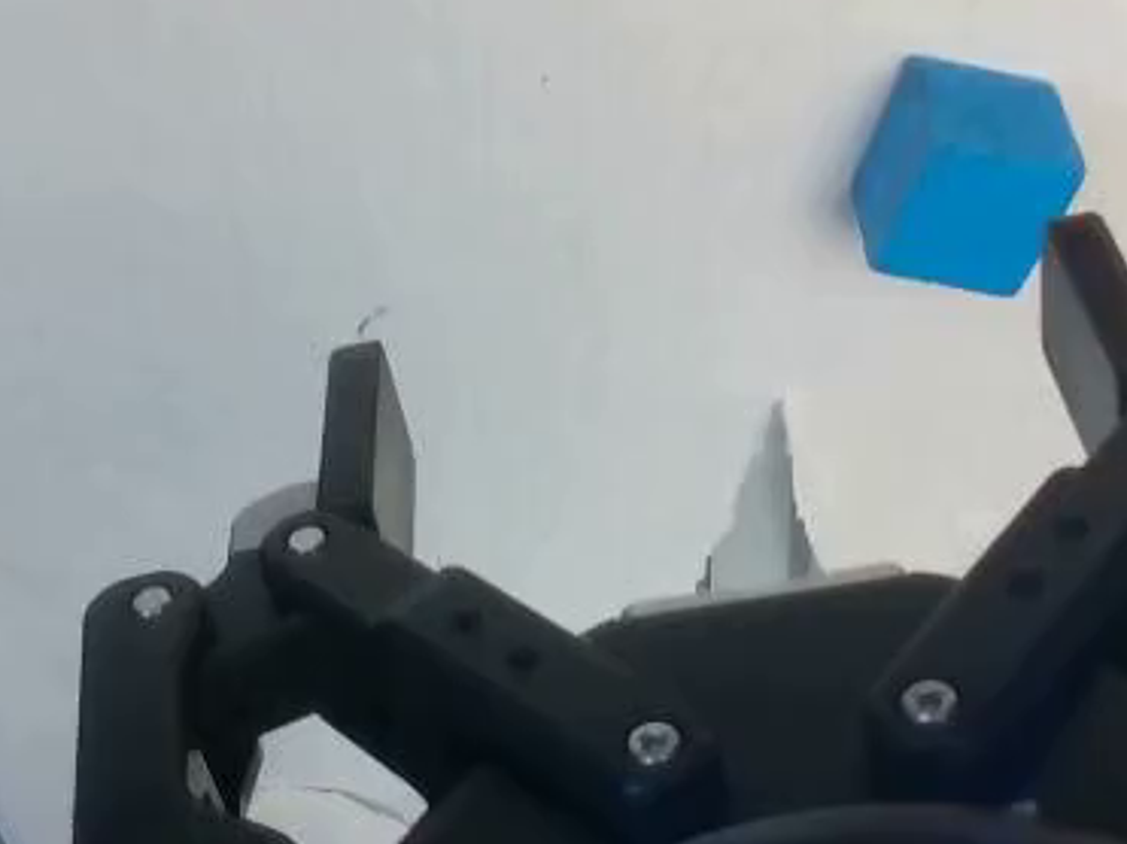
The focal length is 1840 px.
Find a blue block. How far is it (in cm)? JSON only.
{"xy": [964, 174], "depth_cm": 55.2}
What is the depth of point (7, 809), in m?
0.889
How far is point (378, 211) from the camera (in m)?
0.627
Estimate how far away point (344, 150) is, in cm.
61.0
